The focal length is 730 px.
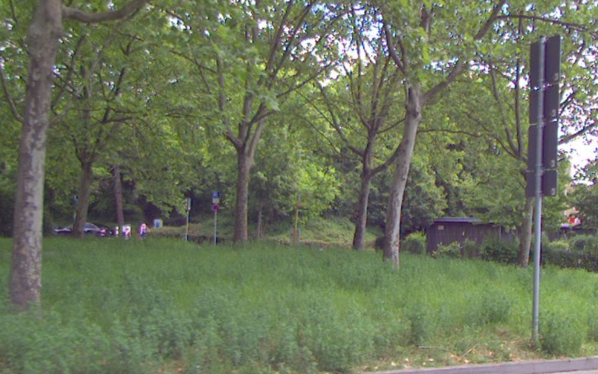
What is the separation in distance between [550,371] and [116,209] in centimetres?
5336

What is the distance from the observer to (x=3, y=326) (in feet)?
22.5

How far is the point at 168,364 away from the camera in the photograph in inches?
279

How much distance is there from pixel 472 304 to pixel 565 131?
49.3 ft

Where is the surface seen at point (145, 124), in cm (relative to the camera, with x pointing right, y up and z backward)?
(-788, 305, -3810)

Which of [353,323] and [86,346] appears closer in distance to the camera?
[86,346]

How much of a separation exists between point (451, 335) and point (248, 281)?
174 inches

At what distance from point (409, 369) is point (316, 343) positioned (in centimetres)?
105

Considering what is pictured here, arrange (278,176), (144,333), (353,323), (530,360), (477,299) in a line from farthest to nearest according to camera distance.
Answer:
(278,176), (477,299), (530,360), (353,323), (144,333)

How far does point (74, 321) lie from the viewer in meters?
7.47

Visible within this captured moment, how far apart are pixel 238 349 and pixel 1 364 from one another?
2250 millimetres

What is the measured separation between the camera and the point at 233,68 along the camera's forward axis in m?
8.42

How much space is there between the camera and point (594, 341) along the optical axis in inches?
375

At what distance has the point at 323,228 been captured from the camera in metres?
56.6

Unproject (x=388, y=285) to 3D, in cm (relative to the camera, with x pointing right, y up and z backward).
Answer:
(146, -155, -1183)

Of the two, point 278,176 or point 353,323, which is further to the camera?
point 278,176

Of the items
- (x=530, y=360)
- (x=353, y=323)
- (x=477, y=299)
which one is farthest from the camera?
(x=477, y=299)

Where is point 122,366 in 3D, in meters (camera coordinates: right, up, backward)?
(-1.61, -1.57, -6.60)

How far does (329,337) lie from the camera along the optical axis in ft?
26.2

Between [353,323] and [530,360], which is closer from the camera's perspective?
[353,323]

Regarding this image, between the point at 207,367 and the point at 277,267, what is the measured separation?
715 centimetres

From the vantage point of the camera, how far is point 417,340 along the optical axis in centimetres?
895

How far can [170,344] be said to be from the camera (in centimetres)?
754
